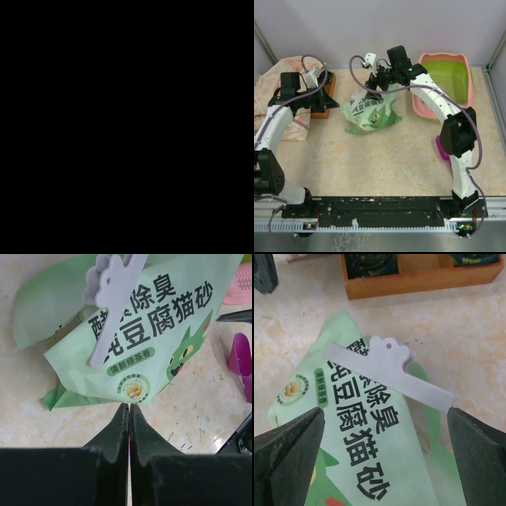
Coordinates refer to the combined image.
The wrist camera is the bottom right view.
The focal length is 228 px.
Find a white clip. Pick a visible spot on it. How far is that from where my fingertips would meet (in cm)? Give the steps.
Where the fingertips would meet: pixel (387, 412), depth ~ 14.9 cm
White clip: pixel (391, 374), depth ~ 22.5 cm
Ahead = object depth - fingertip depth = 22.5 - 14.9 = 7.6 cm
Right of the fingertips ~ 0.2 cm
Down from the fingertips ~ -2.7 cm
Distance = sqrt(ahead**2 + right**2 + down**2) = sqrt(7.6**2 + 0.2**2 + (-2.7)**2) = 8.1 cm
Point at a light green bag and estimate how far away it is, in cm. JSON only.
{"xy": [372, 458], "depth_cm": 19.4}
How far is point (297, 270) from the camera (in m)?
0.398
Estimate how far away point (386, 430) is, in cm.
20.5
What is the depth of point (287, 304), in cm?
38.4
